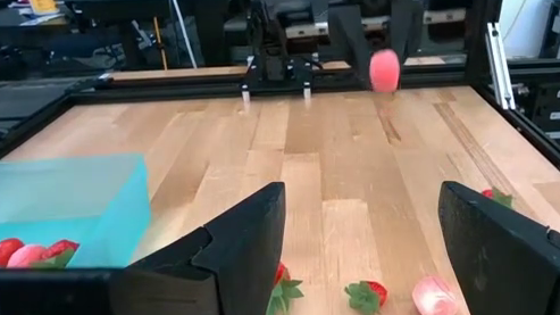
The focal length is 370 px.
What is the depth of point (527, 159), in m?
0.454
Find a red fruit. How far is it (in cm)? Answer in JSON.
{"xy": [8, 246], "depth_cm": 31.6}
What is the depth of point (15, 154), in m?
0.500
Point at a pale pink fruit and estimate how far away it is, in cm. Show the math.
Pixel: (435, 299)
Opposite edges: (421, 313), (449, 286)
Apparent span = √((449 − 421)² + (313 − 286)²) = 39 px
Physical span ≈ 2.7 cm
Distance = focal length × physical span ÷ apparent span = 370 × 2.7 ÷ 39 = 25.6 cm
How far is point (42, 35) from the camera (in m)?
1.673
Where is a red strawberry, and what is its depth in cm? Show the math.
Pixel: (367, 292)
Opposite edges: (351, 284), (381, 307)
Apparent span = √((381 − 351)² + (307 − 284)²) = 38 px
Physical span ≈ 2.6 cm
Distance = focal length × physical span ÷ apparent span = 370 × 2.6 ÷ 38 = 25.3 cm
